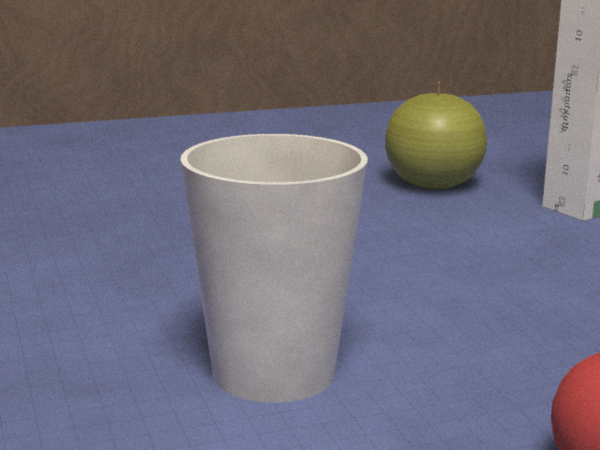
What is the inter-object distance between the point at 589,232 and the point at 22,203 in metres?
0.417

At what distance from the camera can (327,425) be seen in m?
0.481

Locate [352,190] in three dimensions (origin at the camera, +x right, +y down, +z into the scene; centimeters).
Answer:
(2.4, -1.6, 47.3)

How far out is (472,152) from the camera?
79.7 centimetres

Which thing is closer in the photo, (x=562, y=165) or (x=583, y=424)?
(x=583, y=424)

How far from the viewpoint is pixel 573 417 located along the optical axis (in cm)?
41.7

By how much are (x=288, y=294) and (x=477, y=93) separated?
740 mm

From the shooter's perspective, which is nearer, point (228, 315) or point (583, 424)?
point (583, 424)

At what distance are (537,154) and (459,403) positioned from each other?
1.560 ft

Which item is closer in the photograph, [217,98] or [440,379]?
[440,379]

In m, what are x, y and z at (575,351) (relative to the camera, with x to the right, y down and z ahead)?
(0.147, 0.067, 0.557)

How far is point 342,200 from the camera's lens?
468mm

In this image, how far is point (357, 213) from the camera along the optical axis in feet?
1.603

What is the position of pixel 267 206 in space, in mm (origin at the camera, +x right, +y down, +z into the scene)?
(-14, -8, 455)

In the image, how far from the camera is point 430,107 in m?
0.796

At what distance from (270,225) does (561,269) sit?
0.912 ft

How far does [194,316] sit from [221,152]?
11.6 centimetres

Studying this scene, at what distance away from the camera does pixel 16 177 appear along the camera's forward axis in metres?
0.847

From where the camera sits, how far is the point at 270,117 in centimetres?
105.4

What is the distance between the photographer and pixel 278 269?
0.469 m

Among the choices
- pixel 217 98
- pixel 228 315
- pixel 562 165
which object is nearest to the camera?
pixel 228 315

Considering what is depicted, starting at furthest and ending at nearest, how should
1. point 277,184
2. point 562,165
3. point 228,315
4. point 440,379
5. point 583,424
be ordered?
1. point 562,165
2. point 440,379
3. point 228,315
4. point 277,184
5. point 583,424

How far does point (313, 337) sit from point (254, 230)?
0.214 ft
